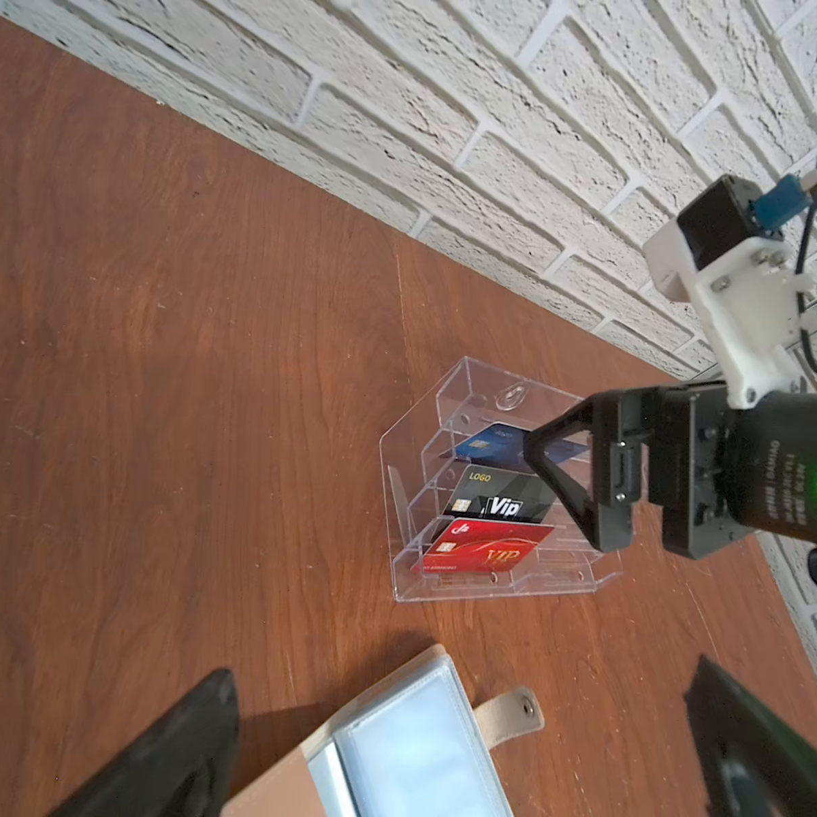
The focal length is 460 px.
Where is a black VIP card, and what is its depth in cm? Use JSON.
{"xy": [493, 491], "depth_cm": 27.5}
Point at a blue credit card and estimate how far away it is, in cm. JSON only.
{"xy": [493, 446], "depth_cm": 27.2}
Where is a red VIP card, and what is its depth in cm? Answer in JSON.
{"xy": [479, 546], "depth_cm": 28.9}
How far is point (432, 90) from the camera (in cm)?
38.2
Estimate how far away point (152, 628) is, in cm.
20.3
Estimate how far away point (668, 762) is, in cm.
35.1
